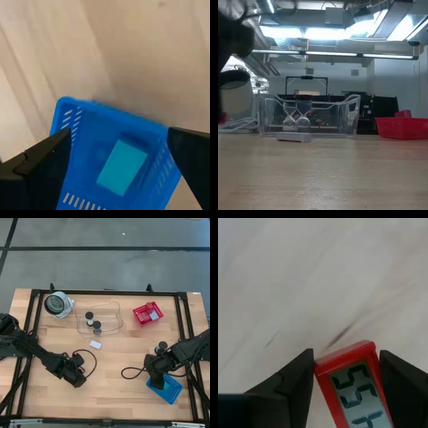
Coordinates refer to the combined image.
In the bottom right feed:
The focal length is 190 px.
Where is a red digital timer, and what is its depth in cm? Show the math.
Location: (345, 351)
Endpoints: (323, 396), (382, 383)
Span in pixels = √((382 − 323)² + (396 − 383)²) = 60 px
Actual span ≈ 3.1 cm
Depth = focal length × actual span / span in pixels = 190 × 3.1 / 60 = 9.8 cm
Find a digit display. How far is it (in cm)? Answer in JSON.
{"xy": [353, 384], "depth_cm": 9.6}
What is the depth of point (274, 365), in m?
0.138
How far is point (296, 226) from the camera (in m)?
0.142
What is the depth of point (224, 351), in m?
0.136
